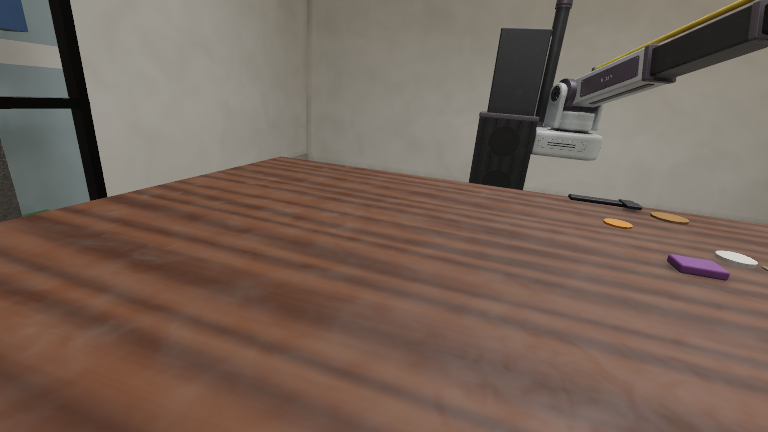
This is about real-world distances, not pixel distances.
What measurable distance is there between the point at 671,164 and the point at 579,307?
4517mm

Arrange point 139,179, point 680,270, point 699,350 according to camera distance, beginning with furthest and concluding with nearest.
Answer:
point 139,179
point 680,270
point 699,350

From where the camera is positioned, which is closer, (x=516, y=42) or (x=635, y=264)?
(x=635, y=264)

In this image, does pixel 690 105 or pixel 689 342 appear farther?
pixel 690 105

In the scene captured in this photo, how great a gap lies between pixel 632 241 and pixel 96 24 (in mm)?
2988

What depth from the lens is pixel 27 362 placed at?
0.732 ft

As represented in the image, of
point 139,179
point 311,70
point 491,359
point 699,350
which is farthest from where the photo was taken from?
point 311,70

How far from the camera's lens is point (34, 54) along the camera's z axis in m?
1.89

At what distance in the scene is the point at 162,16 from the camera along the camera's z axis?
2.55 metres

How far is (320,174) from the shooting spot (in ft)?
2.63

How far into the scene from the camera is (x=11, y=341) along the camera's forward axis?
0.24 m

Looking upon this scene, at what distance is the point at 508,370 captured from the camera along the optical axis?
0.823 feet

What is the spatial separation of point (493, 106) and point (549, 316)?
109.1 centimetres

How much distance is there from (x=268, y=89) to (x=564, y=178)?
11.794 ft

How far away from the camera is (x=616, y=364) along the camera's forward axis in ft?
0.87

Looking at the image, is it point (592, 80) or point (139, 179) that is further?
point (139, 179)

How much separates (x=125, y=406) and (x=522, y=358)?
265 mm

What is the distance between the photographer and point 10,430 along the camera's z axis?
0.18 metres

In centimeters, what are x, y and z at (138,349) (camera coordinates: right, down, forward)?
(-17.3, 9.4, 24.1)

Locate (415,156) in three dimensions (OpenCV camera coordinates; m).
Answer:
(0.414, -0.782, 4.502)

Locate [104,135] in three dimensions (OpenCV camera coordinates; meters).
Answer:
(-1.876, -0.540, 2.299)

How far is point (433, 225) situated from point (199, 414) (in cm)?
39.4

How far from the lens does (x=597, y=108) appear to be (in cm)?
126.1
